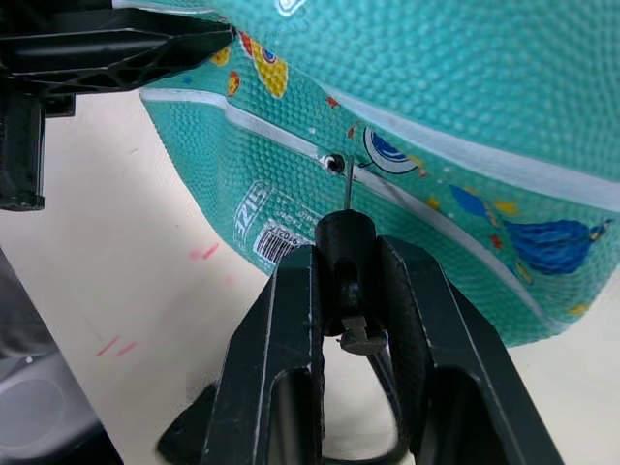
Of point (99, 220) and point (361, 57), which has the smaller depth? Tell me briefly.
Point (361, 57), it seems.
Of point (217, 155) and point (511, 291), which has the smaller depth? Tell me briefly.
Point (511, 291), it seems.
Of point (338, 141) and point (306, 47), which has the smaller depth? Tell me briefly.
Point (306, 47), it seems.
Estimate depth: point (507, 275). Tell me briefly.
10.1 centimetres or so.
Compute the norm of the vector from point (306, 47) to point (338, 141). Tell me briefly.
Estimated: 5.1 centimetres.
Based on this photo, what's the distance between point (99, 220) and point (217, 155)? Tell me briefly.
I'd say 16.9 centimetres.
